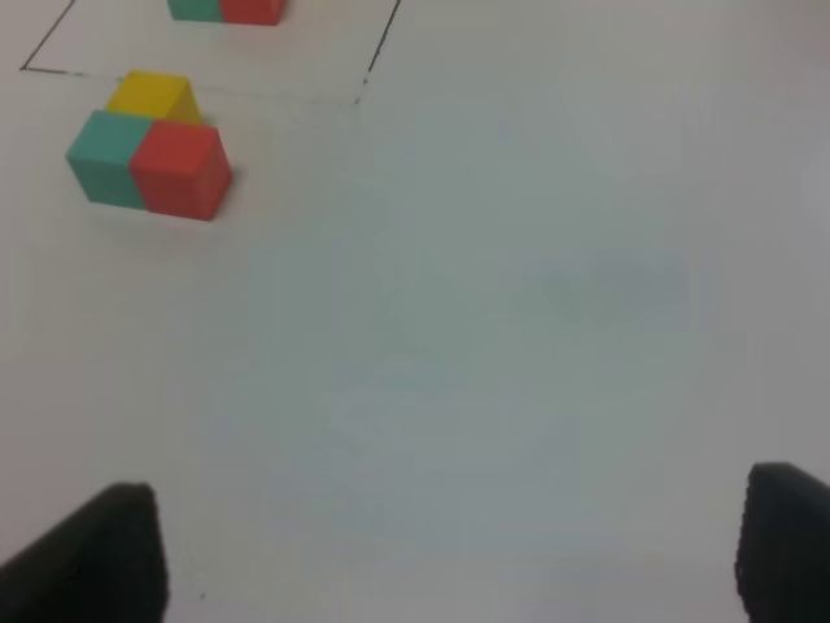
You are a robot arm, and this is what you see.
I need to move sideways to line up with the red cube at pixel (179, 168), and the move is 13.0 cm to the left.
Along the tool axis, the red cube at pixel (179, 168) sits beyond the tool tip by 32.8 cm.
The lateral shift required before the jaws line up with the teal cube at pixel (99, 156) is 17.6 cm to the left.
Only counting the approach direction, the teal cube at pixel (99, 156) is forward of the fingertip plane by 33.7 cm.
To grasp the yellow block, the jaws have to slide left.
